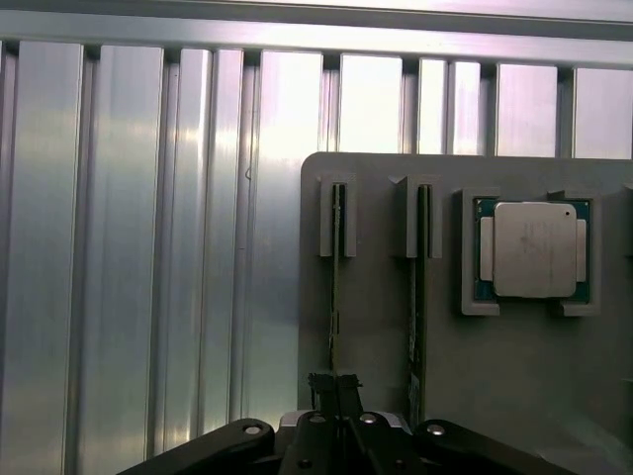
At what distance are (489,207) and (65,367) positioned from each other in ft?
0.709

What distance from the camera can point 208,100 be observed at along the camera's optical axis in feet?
0.637

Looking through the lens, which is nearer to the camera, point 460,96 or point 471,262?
point 471,262

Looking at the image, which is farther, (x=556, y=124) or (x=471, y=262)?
(x=556, y=124)

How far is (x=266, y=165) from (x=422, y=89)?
0.088 m

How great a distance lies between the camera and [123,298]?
0.191m

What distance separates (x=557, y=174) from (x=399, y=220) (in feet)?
0.278

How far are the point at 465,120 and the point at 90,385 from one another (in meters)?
0.229

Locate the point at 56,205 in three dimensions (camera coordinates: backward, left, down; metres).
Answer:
(-0.190, 0.128, -0.018)

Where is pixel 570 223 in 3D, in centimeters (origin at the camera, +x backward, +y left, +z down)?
(-17.4, -11.5, -0.9)

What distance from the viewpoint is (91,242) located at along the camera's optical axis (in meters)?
0.191

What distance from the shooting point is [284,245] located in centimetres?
19.0

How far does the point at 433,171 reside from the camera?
0.188m

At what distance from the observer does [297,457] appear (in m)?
0.087

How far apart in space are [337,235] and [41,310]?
0.151 m

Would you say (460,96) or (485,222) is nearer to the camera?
(485,222)

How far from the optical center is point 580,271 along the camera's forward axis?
0.175 m

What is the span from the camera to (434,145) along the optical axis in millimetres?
195

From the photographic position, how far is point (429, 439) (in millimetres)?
97

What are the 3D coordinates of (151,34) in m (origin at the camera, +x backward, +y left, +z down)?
(-0.193, 0.082, -0.104)
